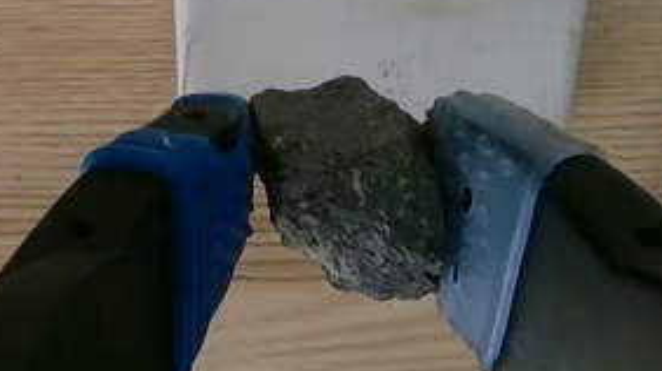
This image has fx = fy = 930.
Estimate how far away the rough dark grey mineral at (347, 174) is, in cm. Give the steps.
True size ≈ 3.0 cm
Edge pixels: (332, 82), (368, 295)
Apparent size = √((368 - 332)² + (295 - 82)²) = 216 px
Depth = focal length · true size / apparent size = 930 · 3.0 / 216 = 12.9 cm
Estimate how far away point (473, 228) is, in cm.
12.1
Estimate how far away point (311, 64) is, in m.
0.14
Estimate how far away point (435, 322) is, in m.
0.18
